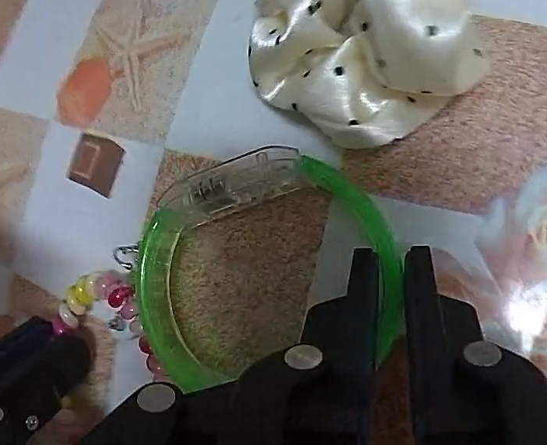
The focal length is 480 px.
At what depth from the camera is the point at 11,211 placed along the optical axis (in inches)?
7.51

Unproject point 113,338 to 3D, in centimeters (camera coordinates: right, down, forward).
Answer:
(-5.9, 4.3, 16.4)

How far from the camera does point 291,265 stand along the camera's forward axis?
0.145m

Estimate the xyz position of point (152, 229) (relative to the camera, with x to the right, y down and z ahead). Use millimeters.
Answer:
(-38, 3, 147)

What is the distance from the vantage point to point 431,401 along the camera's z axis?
6.9 cm

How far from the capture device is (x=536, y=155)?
12.3 centimetres

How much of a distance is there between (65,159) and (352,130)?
12.4 centimetres

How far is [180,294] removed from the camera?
157mm

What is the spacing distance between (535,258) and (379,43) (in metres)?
0.075

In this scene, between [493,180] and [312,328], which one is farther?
[493,180]

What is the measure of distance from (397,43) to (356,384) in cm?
7.0

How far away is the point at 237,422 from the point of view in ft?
0.213

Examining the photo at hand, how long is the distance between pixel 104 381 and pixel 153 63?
0.119m

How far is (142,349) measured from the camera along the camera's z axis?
0.516ft

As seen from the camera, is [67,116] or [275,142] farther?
[67,116]

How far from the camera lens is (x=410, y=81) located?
0.340 ft

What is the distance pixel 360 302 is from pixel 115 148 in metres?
0.117

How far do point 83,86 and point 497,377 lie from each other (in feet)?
0.603

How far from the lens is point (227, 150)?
0.516 ft

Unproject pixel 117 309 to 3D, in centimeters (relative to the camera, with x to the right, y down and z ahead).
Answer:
(-5.6, 3.2, 16.2)

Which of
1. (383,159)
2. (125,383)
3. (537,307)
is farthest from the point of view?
(125,383)

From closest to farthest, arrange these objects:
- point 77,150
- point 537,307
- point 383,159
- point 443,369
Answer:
point 443,369 → point 537,307 → point 383,159 → point 77,150

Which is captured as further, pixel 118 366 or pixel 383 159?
pixel 118 366
